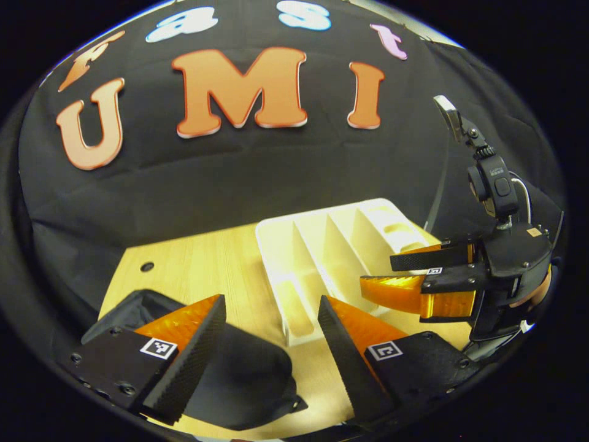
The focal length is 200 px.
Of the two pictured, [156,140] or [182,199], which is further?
[182,199]

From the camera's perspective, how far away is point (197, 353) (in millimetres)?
67

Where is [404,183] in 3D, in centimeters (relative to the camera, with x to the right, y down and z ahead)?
(46.4, -17.8, 72.1)

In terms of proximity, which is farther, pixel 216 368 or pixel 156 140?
pixel 156 140

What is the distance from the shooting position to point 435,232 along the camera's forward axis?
837 millimetres

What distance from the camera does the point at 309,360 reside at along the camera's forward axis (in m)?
0.286

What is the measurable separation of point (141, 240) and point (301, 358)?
2.038ft

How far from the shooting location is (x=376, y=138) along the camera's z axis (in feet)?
1.902

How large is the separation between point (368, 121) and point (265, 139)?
0.345m

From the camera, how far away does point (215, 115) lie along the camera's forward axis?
1.249 ft

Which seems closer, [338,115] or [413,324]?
[413,324]

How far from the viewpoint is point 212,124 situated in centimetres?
39.5

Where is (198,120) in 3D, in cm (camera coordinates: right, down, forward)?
(-21.9, -27.8, 37.0)

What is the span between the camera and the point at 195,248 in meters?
0.542

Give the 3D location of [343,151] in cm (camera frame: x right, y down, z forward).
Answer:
(16.0, -24.8, 58.0)

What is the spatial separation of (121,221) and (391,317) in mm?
813

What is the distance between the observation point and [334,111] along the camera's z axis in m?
0.480

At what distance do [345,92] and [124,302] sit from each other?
868 millimetres

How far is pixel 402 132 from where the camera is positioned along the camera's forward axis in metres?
0.569

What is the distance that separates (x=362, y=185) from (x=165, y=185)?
65.7cm

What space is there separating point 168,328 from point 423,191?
0.989 metres

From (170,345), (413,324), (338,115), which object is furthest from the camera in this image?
(338,115)

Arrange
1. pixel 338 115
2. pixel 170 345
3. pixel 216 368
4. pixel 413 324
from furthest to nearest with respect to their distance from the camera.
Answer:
1. pixel 338 115
2. pixel 413 324
3. pixel 216 368
4. pixel 170 345
